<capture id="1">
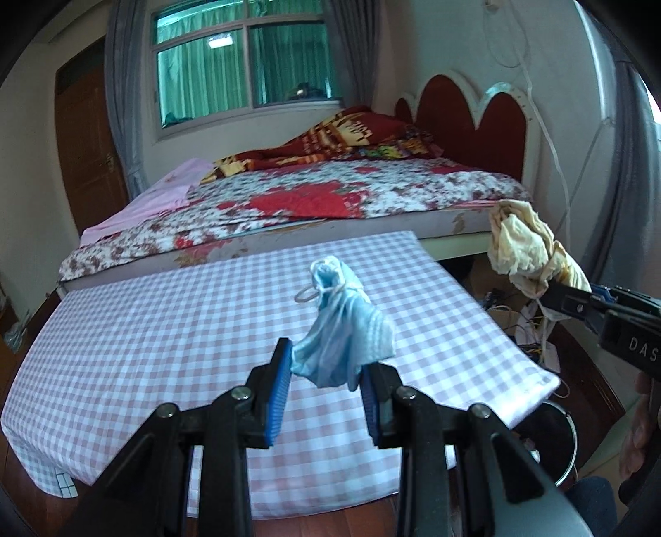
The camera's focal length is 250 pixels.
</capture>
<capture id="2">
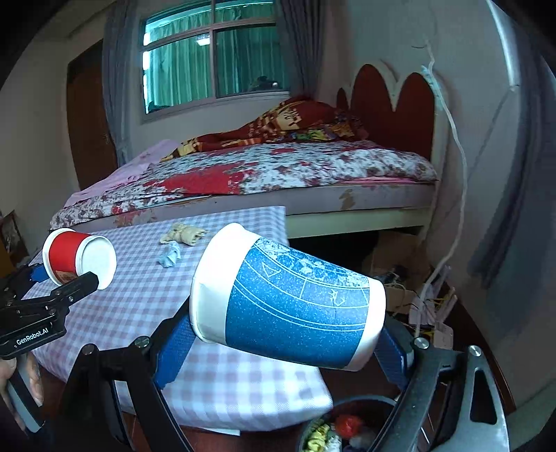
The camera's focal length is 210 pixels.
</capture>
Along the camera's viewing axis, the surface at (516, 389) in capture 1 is 24 centimetres out.
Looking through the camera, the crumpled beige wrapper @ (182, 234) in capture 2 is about 47 centimetres away.
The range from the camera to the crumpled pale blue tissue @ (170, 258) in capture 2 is 40 centimetres.
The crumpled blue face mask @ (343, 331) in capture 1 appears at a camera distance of 11 centimetres.
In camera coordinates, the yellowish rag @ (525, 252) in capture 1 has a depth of 11 centimetres.
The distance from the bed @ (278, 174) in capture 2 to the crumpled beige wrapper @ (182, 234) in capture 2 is 36 centimetres.
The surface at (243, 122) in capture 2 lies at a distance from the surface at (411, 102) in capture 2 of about 150 centimetres.
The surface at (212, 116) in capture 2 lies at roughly 171 centimetres from the camera.
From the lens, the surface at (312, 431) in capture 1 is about 25 centimetres away.
